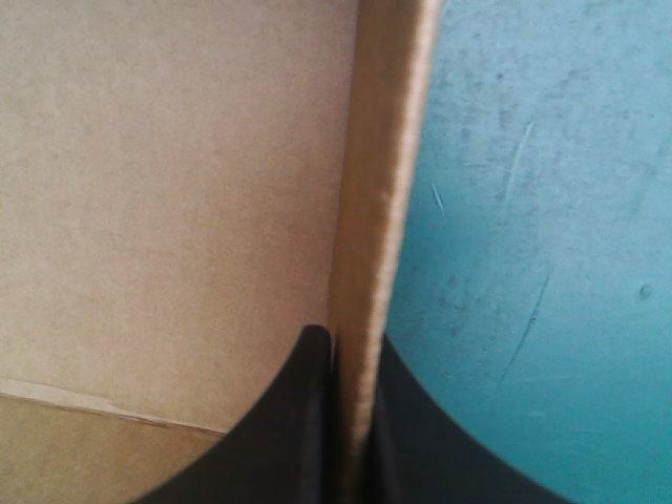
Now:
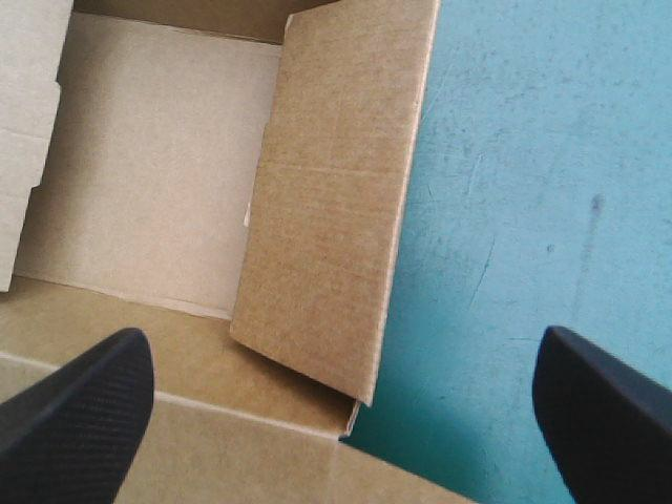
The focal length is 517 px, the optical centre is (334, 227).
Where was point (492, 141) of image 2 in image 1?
[555, 95]
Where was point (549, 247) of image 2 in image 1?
[644, 289]
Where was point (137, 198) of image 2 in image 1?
out of view
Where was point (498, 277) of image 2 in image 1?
[551, 339]
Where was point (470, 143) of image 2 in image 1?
[512, 101]
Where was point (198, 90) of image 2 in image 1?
out of view
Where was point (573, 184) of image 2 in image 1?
out of view
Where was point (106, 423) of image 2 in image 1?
on the gripper
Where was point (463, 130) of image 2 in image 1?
[499, 76]
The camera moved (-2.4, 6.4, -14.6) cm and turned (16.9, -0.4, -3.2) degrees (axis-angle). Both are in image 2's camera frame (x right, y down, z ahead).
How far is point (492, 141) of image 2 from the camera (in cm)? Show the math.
Same point in image 1: (555, 95)
Lens distortion: small
With the camera's turn undone = (555, 95) rotated by (-16.9, 0.4, 3.2) degrees = (556, 262)
Parallax in y = 262 - 141 = 121 px
Pixels from centre = 262 - 227 = 35 px
Depth = (focal length × move down - pixels from centre × move ahead) / parallax = (517 × 6.4 - 35 × (-14.6)) / 121 = (3308.8 - (-511)) / 121 = 3819.8 / 121 = 31.6 cm
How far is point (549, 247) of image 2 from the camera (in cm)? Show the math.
Same point in image 1: (644, 289)
Lens distortion: small
With the camera's turn undone = (644, 289) rotated by (-16.9, 0.4, 3.2) degrees = (668, 475)
Parallax in y = 475 - 247 = 228 px
Pixels from centre = 475 - 227 = 248 px
Depth = (focal length × move down - pixels from centre × move ahead) / parallax = (517 × 6.4 - 248 × (-14.6)) / 228 = (3308.8 - (-3620.8)) / 228 = 6929.6 / 228 = 30.4 cm
